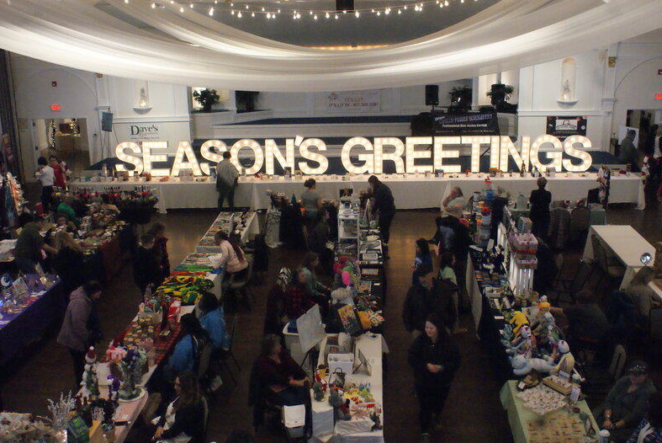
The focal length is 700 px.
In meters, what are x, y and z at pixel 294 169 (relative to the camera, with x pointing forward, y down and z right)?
(13.78, -1.02, -0.71)

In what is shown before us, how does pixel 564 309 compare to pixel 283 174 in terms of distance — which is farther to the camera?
pixel 283 174

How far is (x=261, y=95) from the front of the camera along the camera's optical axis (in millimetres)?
19588

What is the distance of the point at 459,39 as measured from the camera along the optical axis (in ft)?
19.3

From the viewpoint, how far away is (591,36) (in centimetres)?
484

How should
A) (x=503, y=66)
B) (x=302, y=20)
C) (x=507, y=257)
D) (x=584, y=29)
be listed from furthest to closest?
(x=302, y=20), (x=507, y=257), (x=503, y=66), (x=584, y=29)

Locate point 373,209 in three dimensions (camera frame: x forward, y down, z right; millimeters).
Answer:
(10316, -179, 630)

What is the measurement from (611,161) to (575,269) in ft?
20.2

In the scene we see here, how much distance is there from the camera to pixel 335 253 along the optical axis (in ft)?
29.3

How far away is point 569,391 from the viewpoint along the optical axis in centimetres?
561

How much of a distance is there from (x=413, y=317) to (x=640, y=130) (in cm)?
1492

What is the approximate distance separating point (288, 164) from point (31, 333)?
6543 millimetres

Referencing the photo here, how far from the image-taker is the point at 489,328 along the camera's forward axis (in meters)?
7.14

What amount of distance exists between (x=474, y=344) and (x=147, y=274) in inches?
149

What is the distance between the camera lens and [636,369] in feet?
16.7

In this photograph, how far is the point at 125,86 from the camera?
16204mm

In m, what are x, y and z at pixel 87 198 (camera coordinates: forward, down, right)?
(11.29, -0.37, -3.95)

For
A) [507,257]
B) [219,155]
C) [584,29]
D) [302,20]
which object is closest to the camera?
[584,29]

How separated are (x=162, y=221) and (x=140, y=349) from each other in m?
6.92

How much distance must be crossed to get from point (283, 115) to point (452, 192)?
1043 centimetres

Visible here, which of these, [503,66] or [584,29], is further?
[503,66]

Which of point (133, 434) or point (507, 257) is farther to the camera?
point (507, 257)

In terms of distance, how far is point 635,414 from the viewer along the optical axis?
5188 mm
